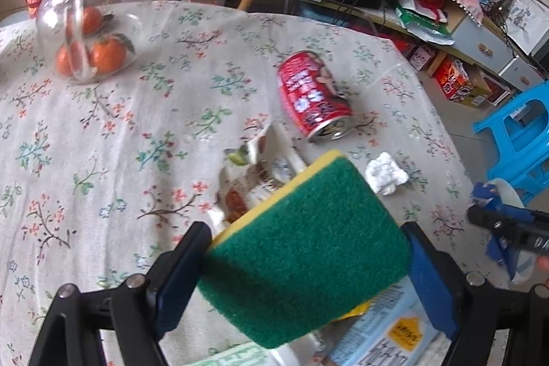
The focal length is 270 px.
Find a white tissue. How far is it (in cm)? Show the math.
Position in the image: (384, 174)
Edge pixels: (371, 160), (395, 189)
Size in pixels = √((395 - 371)² + (189 - 160)²) = 38 px
Real size ≈ 3.7 cm
Depth = focal length × real size / size in pixels = 270 × 3.7 / 38 = 26.3 cm
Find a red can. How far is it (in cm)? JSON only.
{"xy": [312, 98], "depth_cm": 23.0}
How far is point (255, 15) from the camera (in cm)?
33.0
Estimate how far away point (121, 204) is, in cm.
16.1
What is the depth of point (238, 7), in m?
0.739
